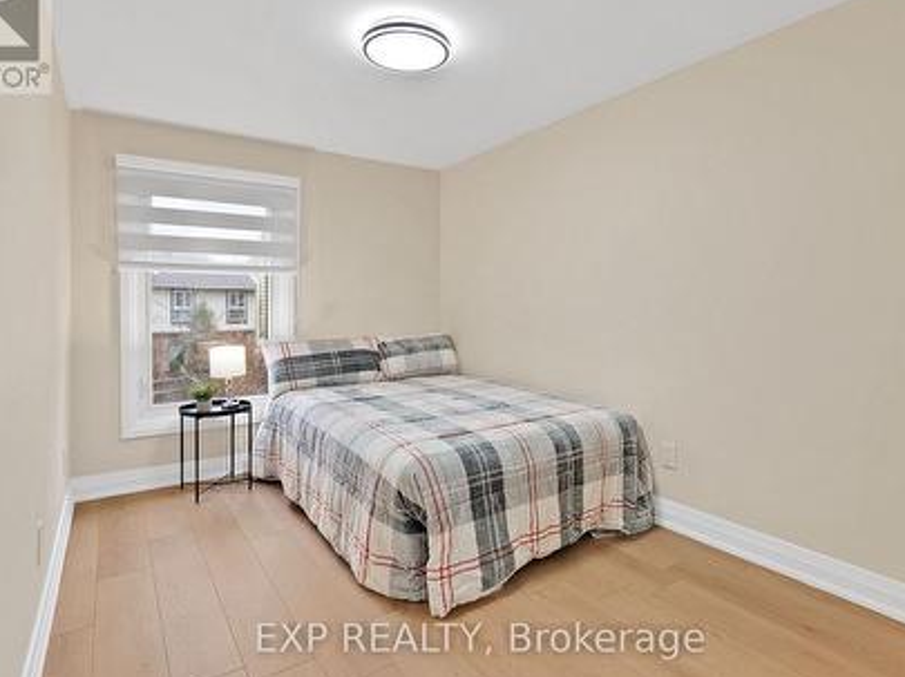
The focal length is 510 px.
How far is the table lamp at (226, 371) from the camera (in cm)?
313.9
